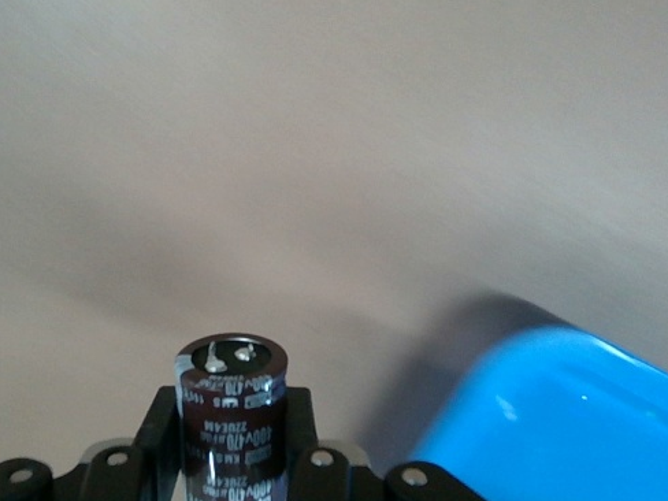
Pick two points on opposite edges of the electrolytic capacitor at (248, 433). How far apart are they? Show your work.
Real size ~ 2.6 cm
Endpoints: (182, 433), (285, 433)
Size in pixels = 285 - 182 = 103 px
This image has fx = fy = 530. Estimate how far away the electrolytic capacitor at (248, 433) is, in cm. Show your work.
Distance = focal length * real size / size in pixels = 530 * 2.6 / 103 = 13.4 cm
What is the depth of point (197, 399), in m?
0.13
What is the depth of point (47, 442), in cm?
27.0
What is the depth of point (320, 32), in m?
0.22
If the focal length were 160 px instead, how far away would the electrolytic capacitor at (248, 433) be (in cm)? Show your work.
Distance = focal length * real size / size in pixels = 160 * 2.6 / 103 = 4.0 cm
